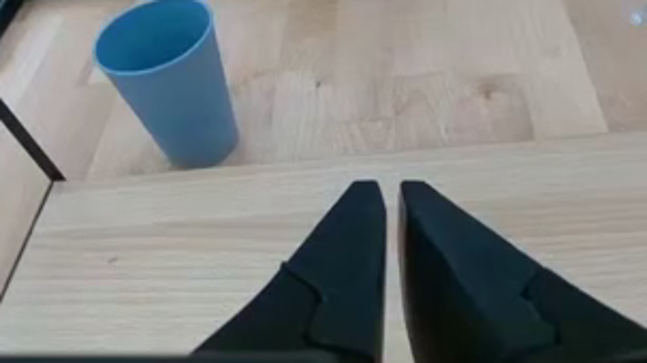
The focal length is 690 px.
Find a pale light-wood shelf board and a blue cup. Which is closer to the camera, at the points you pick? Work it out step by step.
Pale light-wood shelf board: pixel (159, 248), depth ~ 39.8 cm
Blue cup: pixel (167, 103), depth ~ 44.8 cm
Comparison: 39.8 < 44.8
Closer: pale light-wood shelf board
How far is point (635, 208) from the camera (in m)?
0.357
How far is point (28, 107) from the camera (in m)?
0.598
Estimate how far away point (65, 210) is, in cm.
43.6
